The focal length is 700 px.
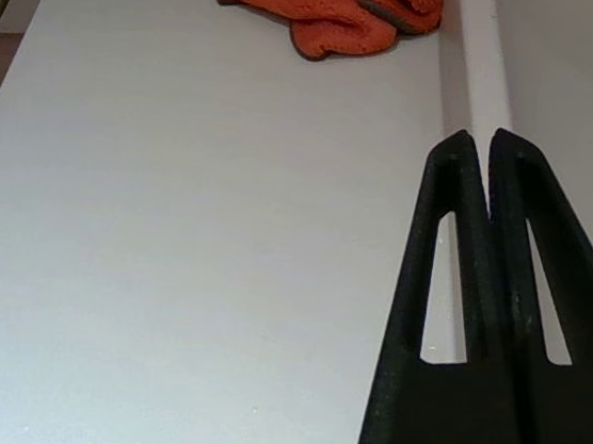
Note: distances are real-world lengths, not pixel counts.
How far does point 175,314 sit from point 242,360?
0.114ft

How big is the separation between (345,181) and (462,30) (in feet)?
0.280

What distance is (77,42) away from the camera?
0.385 metres

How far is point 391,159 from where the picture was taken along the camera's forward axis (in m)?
0.320

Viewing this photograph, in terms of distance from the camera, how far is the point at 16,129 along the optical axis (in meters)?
0.354

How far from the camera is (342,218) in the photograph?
0.305 m

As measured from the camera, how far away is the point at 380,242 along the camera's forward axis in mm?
296

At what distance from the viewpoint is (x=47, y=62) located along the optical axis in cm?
37.8

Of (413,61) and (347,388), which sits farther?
(413,61)

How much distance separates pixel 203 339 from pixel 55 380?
0.177ft

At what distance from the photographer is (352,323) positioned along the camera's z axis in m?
0.276

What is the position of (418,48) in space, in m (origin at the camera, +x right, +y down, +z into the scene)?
(0.065, -0.092, 0.359)

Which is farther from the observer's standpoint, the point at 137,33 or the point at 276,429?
the point at 137,33

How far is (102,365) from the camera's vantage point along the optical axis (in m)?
0.279

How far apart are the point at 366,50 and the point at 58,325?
7.54 inches

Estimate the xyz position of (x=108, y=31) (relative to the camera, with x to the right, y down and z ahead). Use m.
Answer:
(-0.098, -0.103, 0.389)

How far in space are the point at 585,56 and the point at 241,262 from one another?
0.249 meters

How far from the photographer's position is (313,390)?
26.2 centimetres

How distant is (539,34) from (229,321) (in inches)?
9.78

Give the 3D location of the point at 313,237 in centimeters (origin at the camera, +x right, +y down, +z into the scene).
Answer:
(0.8, 0.7, 30.1)

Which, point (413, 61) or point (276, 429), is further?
point (413, 61)
